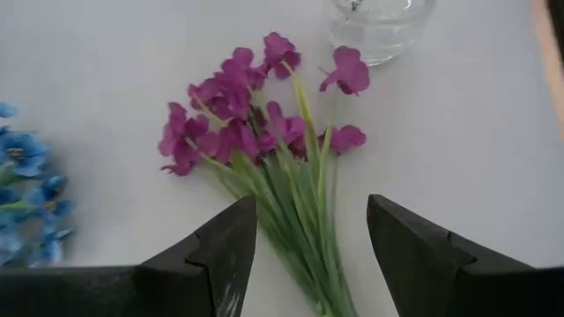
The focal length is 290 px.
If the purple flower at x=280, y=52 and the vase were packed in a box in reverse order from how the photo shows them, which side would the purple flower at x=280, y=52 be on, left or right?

right

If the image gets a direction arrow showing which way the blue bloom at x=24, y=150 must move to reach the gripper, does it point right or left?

right

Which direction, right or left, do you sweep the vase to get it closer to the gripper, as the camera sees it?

left

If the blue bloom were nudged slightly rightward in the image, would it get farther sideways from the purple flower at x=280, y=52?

no

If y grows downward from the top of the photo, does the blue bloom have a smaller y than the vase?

no

